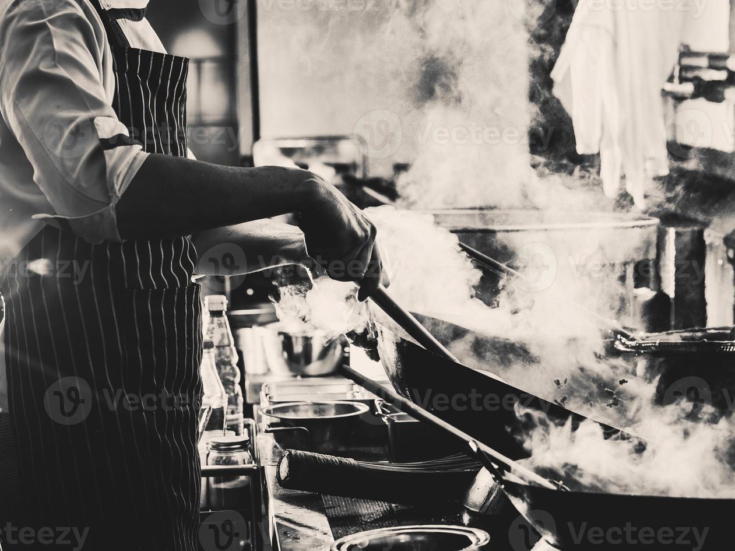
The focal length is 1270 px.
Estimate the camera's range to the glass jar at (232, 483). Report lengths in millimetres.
Roughly 2043 millimetres
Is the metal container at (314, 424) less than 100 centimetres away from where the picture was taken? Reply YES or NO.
NO
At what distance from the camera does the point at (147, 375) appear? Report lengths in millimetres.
Roughly 1572 millimetres
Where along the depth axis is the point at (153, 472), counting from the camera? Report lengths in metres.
Roughly 1.564 metres
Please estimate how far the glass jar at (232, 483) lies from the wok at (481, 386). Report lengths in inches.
Roughly 27.6 inches
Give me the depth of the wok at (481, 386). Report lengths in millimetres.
Roughly 1485 millimetres
